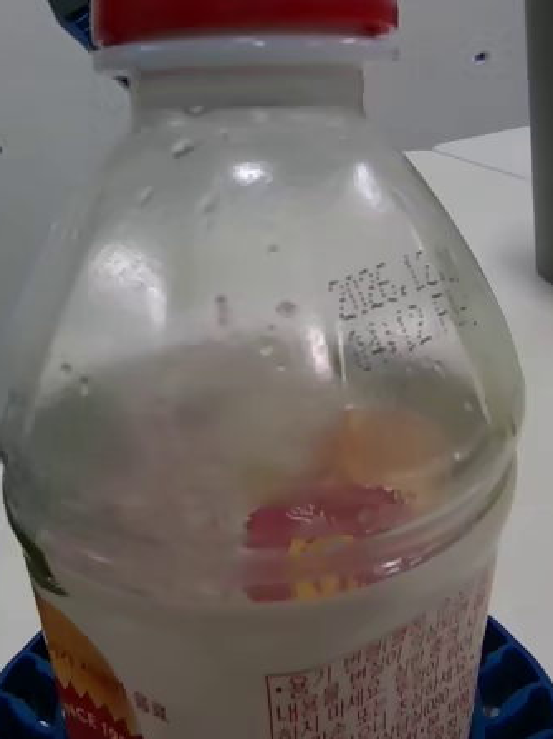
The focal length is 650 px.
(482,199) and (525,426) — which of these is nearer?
(525,426)

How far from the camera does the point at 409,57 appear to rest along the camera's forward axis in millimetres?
1697

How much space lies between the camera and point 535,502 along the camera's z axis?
30.0 cm

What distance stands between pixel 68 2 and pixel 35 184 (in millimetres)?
1192

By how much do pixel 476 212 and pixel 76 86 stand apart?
3.787ft

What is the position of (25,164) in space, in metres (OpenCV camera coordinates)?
(-0.600, -0.488, 1.565)

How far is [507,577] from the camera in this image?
25.9cm

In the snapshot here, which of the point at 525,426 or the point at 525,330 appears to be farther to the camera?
the point at 525,330

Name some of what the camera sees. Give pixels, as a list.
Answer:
- bottle (274, 448)

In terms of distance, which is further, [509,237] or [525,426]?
[509,237]

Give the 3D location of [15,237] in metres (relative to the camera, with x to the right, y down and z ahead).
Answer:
(-0.653, -0.329, 1.633)

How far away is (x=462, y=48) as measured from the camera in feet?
5.652

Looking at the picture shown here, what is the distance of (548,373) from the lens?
405 mm

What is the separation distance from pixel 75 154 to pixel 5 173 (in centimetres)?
17.1

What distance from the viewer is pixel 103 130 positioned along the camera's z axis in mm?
1565

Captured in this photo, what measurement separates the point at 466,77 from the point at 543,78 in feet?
4.790

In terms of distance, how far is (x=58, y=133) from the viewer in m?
1.553

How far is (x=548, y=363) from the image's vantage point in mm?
416
